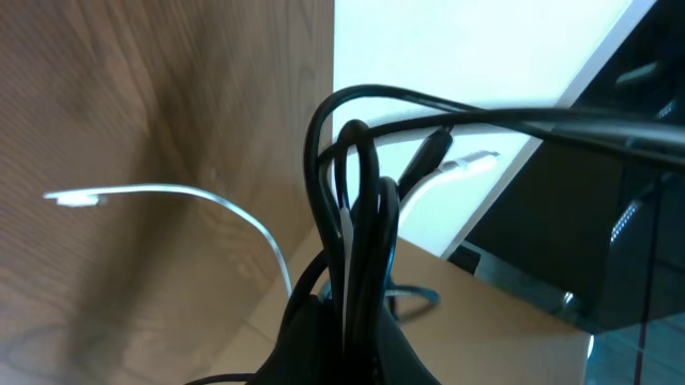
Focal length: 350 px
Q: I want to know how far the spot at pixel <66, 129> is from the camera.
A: 26.9 cm.
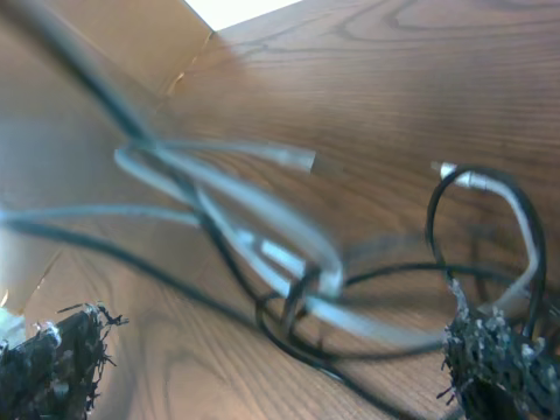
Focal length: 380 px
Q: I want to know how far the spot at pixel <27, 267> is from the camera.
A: 83.1 cm.
